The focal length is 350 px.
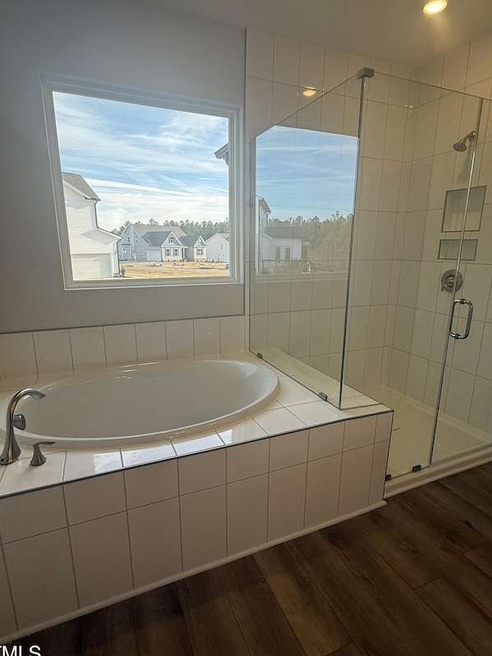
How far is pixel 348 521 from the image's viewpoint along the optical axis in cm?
164

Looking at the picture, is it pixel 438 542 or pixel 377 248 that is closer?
pixel 438 542

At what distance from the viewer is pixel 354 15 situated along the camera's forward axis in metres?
1.96

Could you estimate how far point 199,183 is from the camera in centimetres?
231

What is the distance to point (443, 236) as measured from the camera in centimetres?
243

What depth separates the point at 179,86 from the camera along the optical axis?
206 centimetres

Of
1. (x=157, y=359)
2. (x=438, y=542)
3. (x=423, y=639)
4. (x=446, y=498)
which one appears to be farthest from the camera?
(x=157, y=359)

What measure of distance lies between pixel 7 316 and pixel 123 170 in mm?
1066

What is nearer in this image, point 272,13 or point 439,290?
point 272,13

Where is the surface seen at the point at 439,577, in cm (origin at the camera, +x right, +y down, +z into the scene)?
(77, 100, 135)

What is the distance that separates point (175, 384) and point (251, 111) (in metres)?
1.79

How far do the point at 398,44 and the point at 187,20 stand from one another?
4.38ft

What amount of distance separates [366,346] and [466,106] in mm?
1675

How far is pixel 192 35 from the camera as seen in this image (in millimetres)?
2022

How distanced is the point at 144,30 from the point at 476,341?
269cm

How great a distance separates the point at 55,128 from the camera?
1922 millimetres

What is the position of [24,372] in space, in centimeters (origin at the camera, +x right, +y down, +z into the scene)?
(-128, 26, 201)

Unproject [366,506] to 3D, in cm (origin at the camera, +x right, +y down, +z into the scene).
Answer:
(60, 89, 171)

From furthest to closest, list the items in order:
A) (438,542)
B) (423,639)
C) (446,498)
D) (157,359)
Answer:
(157,359)
(446,498)
(438,542)
(423,639)

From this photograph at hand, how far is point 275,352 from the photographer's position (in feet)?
7.71

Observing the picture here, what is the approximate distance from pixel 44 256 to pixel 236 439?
1.46m

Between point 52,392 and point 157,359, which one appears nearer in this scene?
point 52,392

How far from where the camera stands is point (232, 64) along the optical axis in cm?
214
